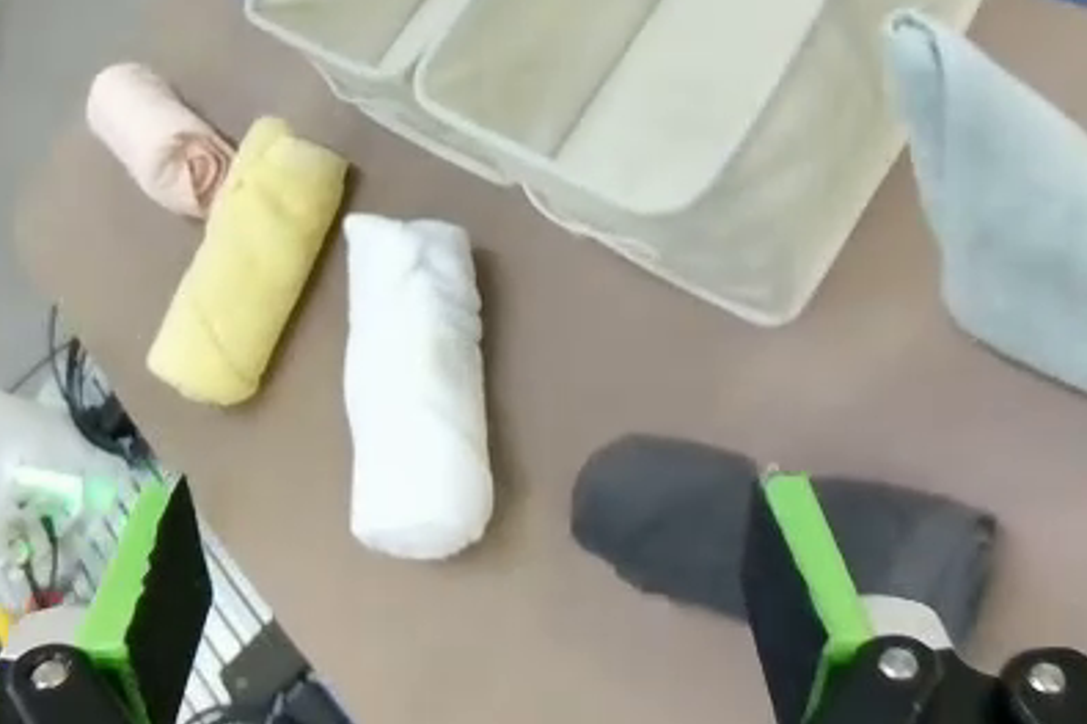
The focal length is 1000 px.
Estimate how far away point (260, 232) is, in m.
0.726
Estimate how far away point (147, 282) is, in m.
0.899
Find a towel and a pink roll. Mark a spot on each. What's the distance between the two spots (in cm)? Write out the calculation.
Towel: at (1074, 273), depth ≈ 35.1 cm
Pink roll: at (177, 158), depth ≈ 86.6 cm
Difference in the image plane ≈ 50.3 cm
Depth difference = 86.6 − 35.1 = 51.5 cm
Straight-line distance = √(difference in the image plane² + depth difference²) = √(50.3² + 51.5²) = 72.0 cm
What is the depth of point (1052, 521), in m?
0.402
